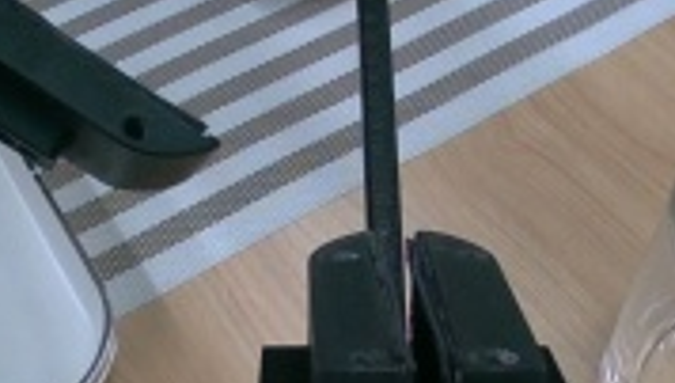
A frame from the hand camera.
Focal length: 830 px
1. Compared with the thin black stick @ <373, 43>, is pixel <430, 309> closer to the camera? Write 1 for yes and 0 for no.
1
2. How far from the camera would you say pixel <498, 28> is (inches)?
About 13.3 in from the camera.
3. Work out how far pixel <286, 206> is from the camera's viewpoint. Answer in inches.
It's about 11.4 in away.
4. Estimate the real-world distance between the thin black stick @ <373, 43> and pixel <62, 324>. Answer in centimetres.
I'd say 16.7 cm.
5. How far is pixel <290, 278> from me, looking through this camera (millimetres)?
Close to 272 mm.
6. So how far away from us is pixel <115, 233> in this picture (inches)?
About 11.2 in from the camera.
